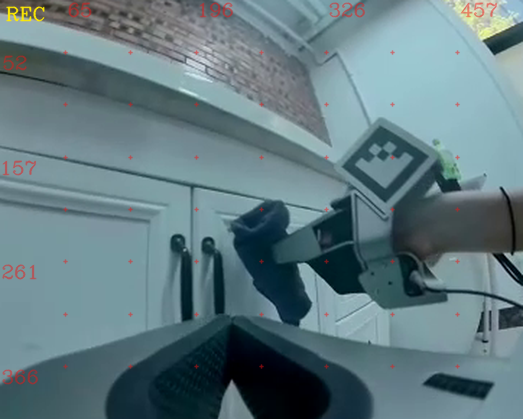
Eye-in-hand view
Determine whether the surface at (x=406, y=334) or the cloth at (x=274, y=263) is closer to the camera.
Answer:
cloth at (x=274, y=263)
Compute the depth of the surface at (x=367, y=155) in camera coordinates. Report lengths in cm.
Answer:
17
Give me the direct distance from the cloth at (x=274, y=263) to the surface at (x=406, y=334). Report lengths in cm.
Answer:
94
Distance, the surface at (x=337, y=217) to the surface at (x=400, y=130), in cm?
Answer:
9
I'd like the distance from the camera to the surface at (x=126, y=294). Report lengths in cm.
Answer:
19
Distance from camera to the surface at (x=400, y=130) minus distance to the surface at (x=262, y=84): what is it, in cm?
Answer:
-127
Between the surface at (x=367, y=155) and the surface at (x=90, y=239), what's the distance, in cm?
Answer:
27
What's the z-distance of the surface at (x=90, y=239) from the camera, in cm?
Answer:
18
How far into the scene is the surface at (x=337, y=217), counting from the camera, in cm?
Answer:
19
